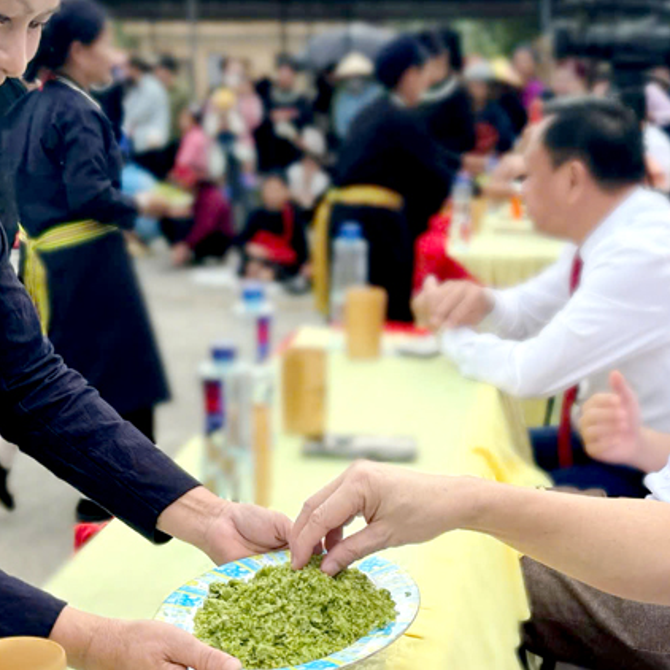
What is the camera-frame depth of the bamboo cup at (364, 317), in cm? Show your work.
Edge pixels: (366, 284), (362, 360)
Real size across the line of sight ≈ 20.6 cm
Size in pixels = √((366 - 362)² + (360 - 284)²) = 76 px
Focal length ≈ 1160 px
Depth = focal length × real size / size in pixels = 1160 × 20.6 / 76 = 314.4 cm
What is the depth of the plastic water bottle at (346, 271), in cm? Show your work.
Edge pixels: (342, 222), (341, 321)
Real size across the line of sight ≈ 34.7 cm
Size in pixels = √((342 - 341)² + (321 - 222)²) = 99 px
Depth = focal length × real size / size in pixels = 1160 × 34.7 / 99 = 406.6 cm
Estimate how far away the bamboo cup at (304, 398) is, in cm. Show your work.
Edge pixels: (304, 346), (304, 436)
Real size across the line of sight ≈ 18.9 cm
Size in pixels = 436 - 346 = 90 px
Depth = focal length × real size / size in pixels = 1160 × 18.9 / 90 = 243.6 cm
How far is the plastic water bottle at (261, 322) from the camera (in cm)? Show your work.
Edge pixels: (251, 279), (264, 364)
Real size across the line of sight ≈ 18.9 cm
Size in pixels = √((264 - 251)² + (364 - 279)²) = 86 px
Depth = focal length × real size / size in pixels = 1160 × 18.9 / 86 = 254.9 cm
